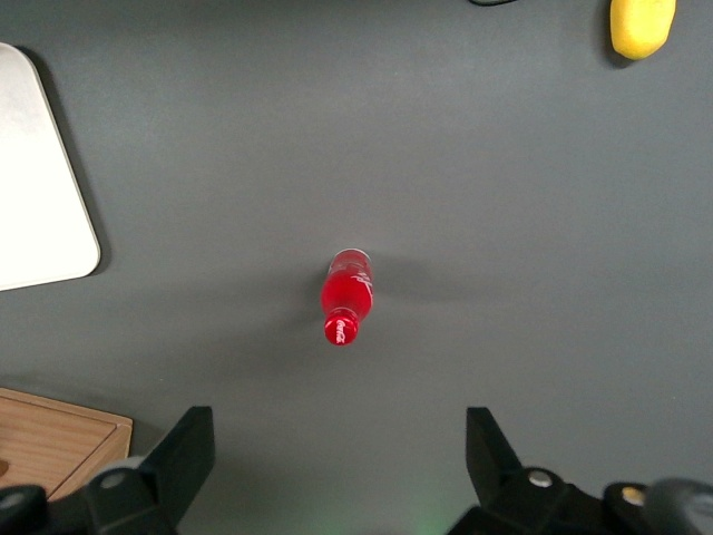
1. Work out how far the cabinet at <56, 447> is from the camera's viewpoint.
around 51.9 centimeters
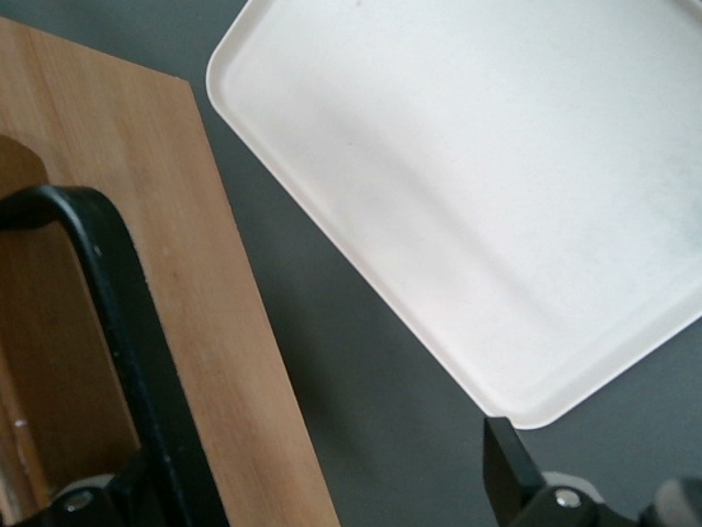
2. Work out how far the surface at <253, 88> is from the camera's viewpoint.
around 39.8 centimeters
